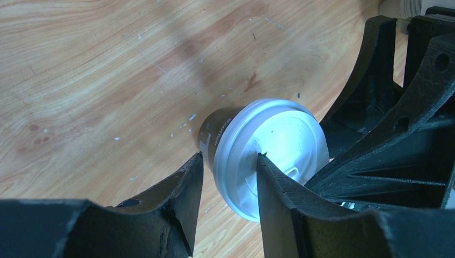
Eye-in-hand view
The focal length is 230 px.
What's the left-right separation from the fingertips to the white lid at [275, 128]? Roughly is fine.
3 cm to the right.
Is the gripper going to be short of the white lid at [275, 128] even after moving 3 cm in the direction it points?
No.
